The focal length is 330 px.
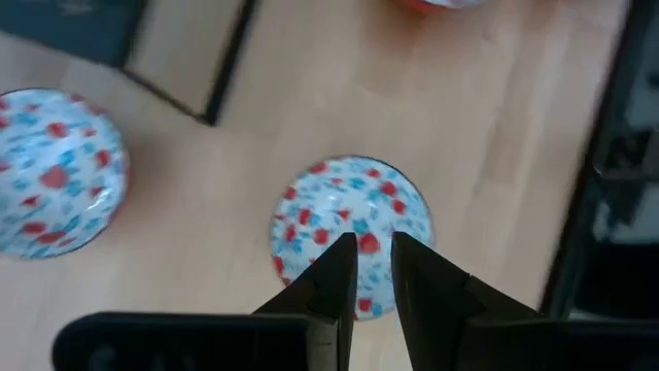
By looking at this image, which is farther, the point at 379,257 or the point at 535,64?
the point at 535,64

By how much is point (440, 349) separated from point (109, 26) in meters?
0.175

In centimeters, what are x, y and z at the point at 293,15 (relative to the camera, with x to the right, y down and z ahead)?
(-3.5, -15.9, 30.3)

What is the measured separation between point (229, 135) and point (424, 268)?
256 millimetres

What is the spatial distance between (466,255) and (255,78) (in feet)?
0.828

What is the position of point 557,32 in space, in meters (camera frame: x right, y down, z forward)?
(0.221, -0.154, 0.324)

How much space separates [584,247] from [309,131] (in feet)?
0.935

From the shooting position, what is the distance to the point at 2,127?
0.245 meters

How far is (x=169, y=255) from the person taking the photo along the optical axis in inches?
11.45

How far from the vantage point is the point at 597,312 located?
31.7cm

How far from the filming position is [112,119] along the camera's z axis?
0.949 feet

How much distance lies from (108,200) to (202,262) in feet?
0.300

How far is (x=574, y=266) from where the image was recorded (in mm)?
316

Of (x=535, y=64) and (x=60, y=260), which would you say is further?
(x=535, y=64)

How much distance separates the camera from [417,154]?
0.309 meters

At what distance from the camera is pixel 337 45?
1.003 feet

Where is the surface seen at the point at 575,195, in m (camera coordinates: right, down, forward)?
(0.237, 0.005, 0.322)

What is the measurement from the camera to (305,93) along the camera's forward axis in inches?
11.91

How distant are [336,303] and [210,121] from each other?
26.6cm

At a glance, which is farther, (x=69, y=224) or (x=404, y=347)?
(x=404, y=347)

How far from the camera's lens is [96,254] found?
286mm
